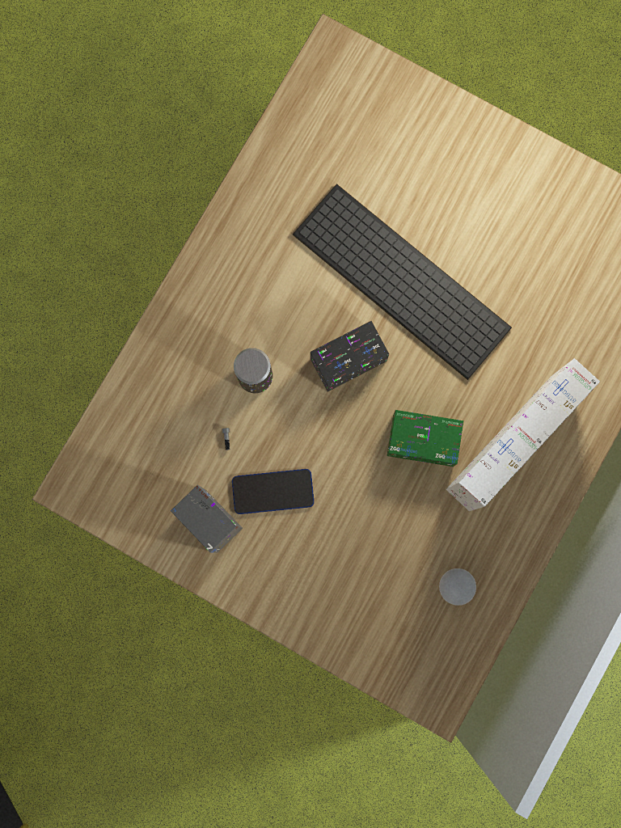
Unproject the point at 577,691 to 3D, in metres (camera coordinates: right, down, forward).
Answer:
(0.403, 0.418, 1.723)

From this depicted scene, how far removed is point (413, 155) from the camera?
2.214 m

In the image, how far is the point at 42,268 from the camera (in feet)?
10.015

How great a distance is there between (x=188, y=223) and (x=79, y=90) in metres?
0.481

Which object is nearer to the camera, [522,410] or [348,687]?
[522,410]

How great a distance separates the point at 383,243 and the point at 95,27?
1.413 metres

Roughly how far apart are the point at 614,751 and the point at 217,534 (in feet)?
4.785

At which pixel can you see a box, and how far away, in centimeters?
(425,438), 208.2 centimeters

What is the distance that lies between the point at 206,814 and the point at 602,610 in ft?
4.742

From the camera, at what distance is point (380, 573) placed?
211.4 centimetres

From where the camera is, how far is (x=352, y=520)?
212.7cm

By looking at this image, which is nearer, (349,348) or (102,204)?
(349,348)

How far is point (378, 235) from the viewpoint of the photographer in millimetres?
2177

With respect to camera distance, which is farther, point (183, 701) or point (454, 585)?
point (183, 701)

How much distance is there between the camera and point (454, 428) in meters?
2.084

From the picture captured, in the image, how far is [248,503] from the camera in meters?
2.124

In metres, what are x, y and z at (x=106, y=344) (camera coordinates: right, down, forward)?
(-0.540, -0.183, 3.026)

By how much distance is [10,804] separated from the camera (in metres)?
2.875
